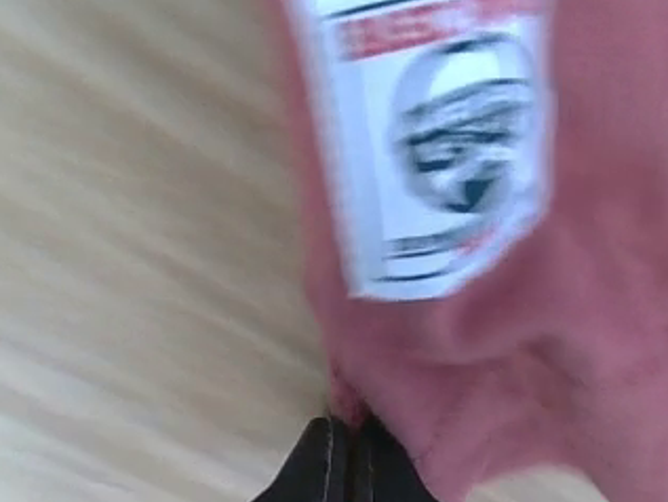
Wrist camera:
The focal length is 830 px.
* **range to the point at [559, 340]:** 13.2 centimetres
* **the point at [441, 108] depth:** 10.1 centimetres
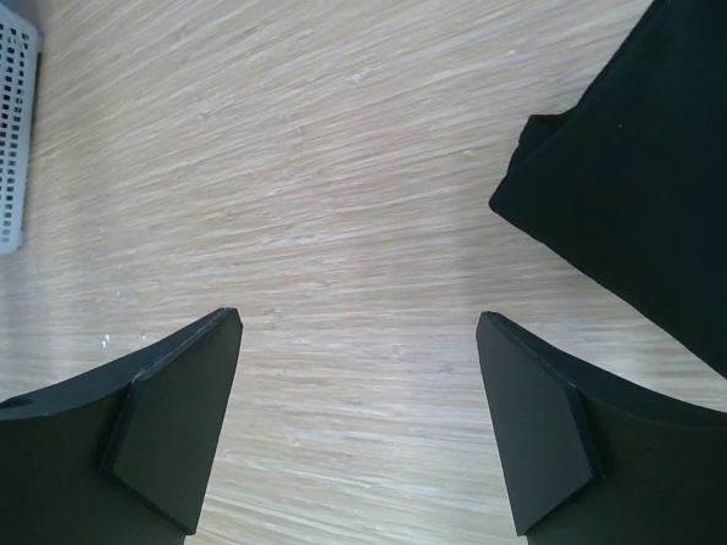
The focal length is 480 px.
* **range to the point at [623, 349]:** 23.2 centimetres
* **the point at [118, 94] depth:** 47.3 centimetres
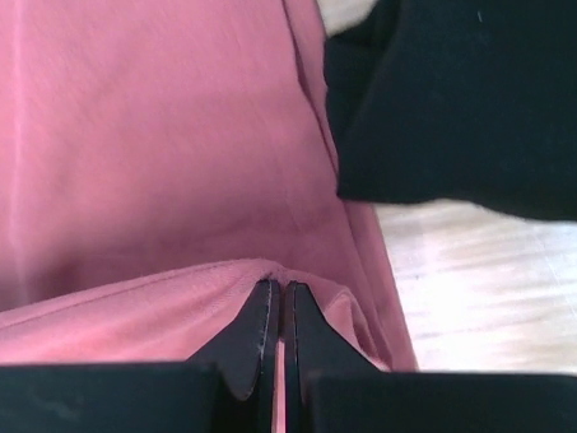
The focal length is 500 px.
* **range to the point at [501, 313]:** 19.4 centimetres
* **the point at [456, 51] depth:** 13.3 centimetres
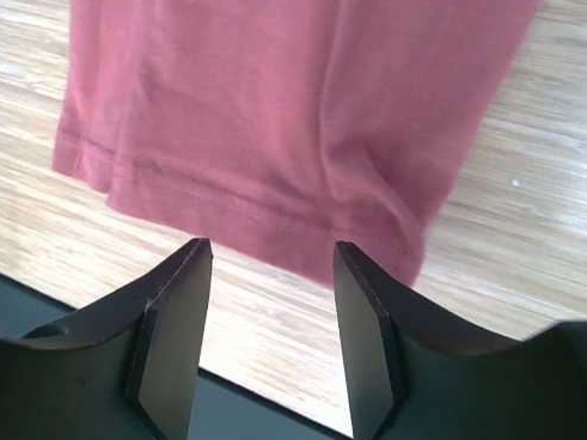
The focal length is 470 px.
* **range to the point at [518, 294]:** 18.1 centimetres
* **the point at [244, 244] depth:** 20.3 centimetres
